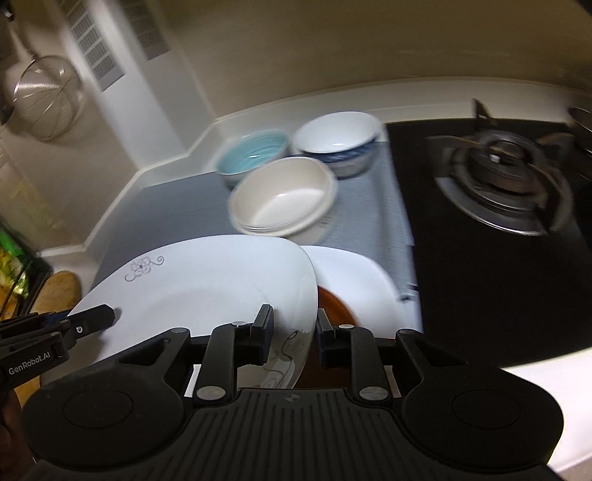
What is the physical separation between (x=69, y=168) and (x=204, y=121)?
1.015ft

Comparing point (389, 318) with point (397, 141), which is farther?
point (397, 141)

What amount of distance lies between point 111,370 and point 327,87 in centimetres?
57.2

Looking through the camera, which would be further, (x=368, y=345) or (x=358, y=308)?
(x=358, y=308)

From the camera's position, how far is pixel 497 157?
257mm

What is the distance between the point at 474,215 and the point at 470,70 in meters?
0.372

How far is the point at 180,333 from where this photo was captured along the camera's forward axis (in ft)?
0.273

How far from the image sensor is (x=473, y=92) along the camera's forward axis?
39.9cm

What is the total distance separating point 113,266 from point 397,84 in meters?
0.623

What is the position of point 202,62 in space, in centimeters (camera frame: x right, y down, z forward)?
(-19.2, -39.5, 47.0)

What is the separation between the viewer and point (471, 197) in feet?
0.888

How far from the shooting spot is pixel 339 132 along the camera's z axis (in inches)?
14.94

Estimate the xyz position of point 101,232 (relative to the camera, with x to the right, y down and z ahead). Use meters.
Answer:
(-0.366, -0.031, 0.436)

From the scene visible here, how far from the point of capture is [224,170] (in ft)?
1.349

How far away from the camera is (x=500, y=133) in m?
0.274

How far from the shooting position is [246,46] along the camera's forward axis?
43.7cm

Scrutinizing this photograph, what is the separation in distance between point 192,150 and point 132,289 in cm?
39.7

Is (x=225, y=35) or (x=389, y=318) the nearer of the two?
(x=389, y=318)

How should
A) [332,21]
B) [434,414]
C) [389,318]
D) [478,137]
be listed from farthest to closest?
[332,21] > [478,137] > [389,318] > [434,414]

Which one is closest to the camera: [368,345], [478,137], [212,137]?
[368,345]

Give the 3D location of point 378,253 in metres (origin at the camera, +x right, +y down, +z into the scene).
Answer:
(0.084, 0.005, 0.265)

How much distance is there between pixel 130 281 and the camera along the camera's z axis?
190mm

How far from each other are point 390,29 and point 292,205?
38.9 centimetres
